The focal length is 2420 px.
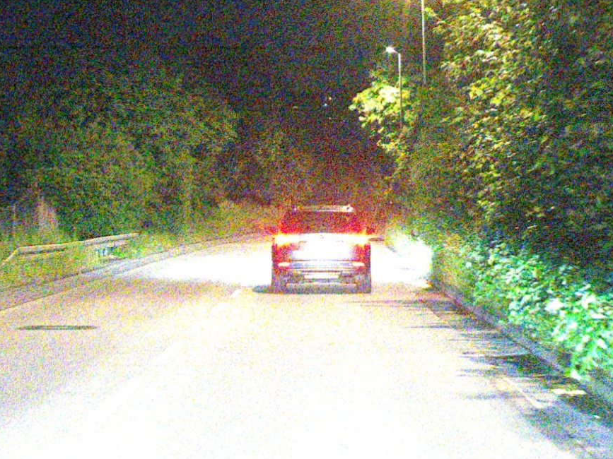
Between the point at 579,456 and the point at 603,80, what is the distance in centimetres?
413

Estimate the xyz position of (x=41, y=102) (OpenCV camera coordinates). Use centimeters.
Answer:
(-834, -400, 7643)

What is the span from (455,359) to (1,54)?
53.5m

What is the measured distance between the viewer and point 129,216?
67.0 metres

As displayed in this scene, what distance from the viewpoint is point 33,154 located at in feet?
223

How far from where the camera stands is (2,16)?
256 ft

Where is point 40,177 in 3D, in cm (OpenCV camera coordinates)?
(-739, -143, 6748)

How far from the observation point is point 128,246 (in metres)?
64.4

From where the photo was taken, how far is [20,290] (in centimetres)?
4126

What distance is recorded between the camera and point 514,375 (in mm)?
22507

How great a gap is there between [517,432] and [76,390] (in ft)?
17.2

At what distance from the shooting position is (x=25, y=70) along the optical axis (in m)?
77.5

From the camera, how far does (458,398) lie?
19836 millimetres

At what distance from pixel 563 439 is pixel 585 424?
116 cm

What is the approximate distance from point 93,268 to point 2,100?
2319cm

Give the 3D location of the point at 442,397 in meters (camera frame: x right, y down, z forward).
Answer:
(1.11, 1.37, 19.83)

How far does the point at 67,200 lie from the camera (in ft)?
205

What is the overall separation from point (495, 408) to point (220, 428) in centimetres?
261
